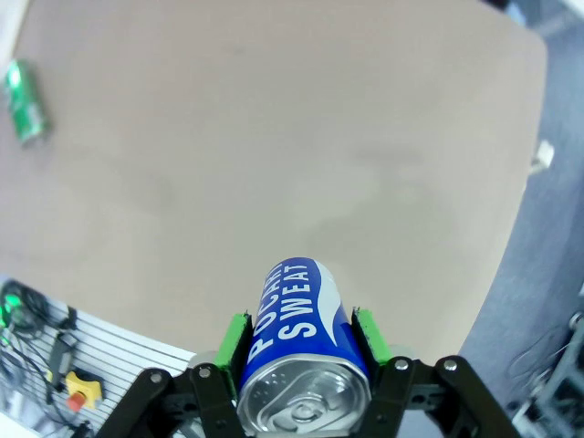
Question: For the log: distance between the spot at pixel (339, 287) and the spot at pixel (252, 67) in centimetres? Answer in JSON.
Answer: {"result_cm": 28.5}

Question: Camera distance of the spot at pixel (252, 67) in centimetres? Answer in JSON.
Answer: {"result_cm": 36.6}

Question: How far is the spot at pixel (405, 46) from me, looking through this camera in centimetres? Answer in JSON.
Answer: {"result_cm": 38.6}

Question: What's the range from the camera to the spot at pixel (413, 187) in centimetres? Answer in JSON.
Answer: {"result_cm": 39.3}

